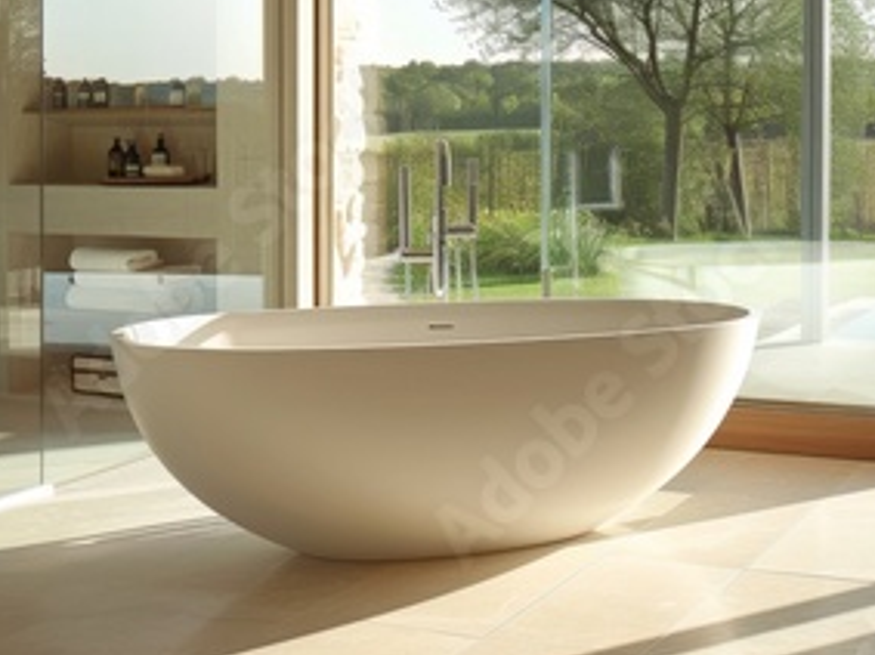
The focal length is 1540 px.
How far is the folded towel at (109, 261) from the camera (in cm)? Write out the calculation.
Edge pixels: (68, 258), (161, 261)
True size ≈ 29.7 cm
Size in pixels = √((161 − 68)² + (261 − 258)²) = 93 px
Depth = focal length × true size ÷ size in pixels = 1540 × 29.7 ÷ 93 = 491.8 cm
